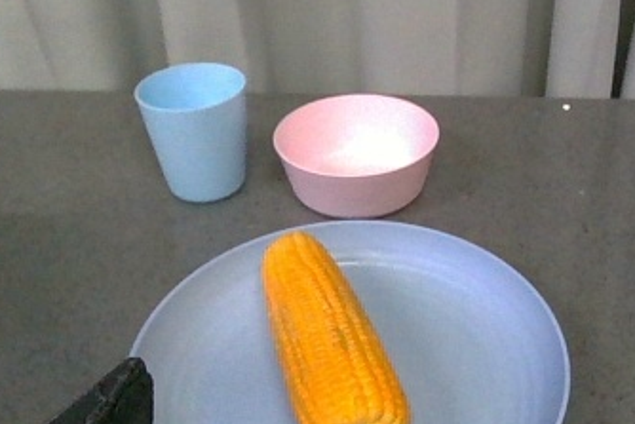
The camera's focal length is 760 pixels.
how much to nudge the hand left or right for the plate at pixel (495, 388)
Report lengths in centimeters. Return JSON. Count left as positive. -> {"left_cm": -4}
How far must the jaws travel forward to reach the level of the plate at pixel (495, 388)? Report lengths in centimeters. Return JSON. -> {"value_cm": 22}
